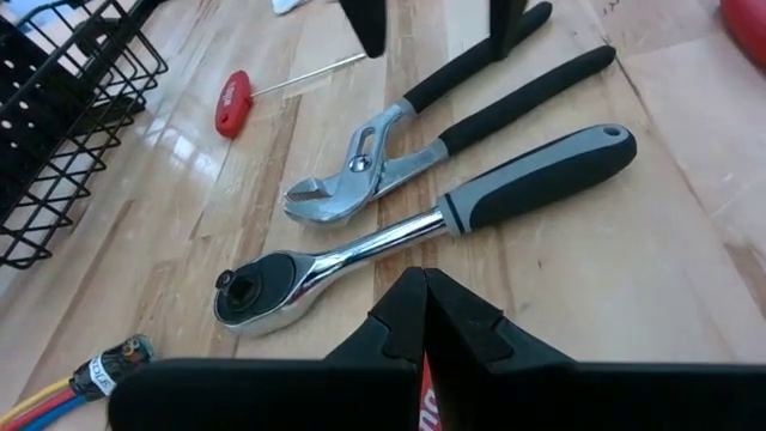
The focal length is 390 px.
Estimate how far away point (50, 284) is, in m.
0.28
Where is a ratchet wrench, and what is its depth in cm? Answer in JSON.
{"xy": [269, 289], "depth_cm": 17.4}
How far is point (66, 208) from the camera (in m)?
0.32
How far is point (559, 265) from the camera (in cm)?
15.3
